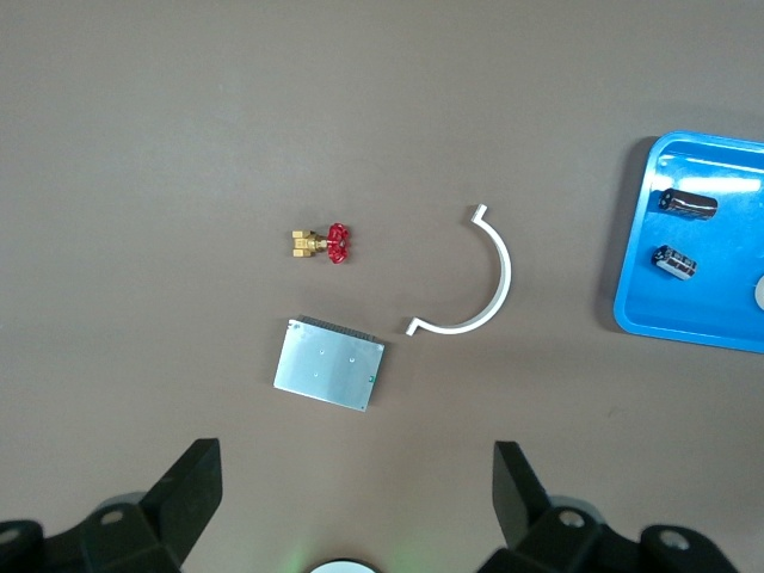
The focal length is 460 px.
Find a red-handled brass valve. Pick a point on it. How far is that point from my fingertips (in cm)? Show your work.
Where the fingertips would meet: at (356, 466), depth ~ 16.4 cm
Red-handled brass valve: at (308, 244), depth ~ 60.7 cm
Forward = object depth - fingertip depth = 60.7 - 16.4 = 44.3 cm
Right of the fingertips ~ -9.1 cm
Down from the fingertips ~ -12.5 cm
Distance = sqrt(forward**2 + right**2 + down**2) = sqrt(44.3**2 + (-9.1)**2 + (-12.5)**2) = 46.9 cm
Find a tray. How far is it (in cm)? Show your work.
Location: (709, 309)
Edges: (686, 342), (716, 136)
Size in pixels = sqrt((716 - 686)**2 + (342 - 136)**2) = 208 px
Physical size ~ 26.5 cm
Distance = focal length * physical size / size in pixels = 460 * 26.5 / 208 = 58.6 cm
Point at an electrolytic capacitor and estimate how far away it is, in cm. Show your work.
Location: (685, 203)
Edges: (661, 198), (717, 210)
Size in pixels = sqrt((717 - 661)**2 + (210 - 198)**2) = 57 px
Physical size ~ 7.0 cm
Distance = focal length * physical size / size in pixels = 460 * 7.0 / 57 = 56.5 cm
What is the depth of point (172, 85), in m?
0.600
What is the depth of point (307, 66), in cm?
59.4
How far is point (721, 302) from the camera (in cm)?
63.4
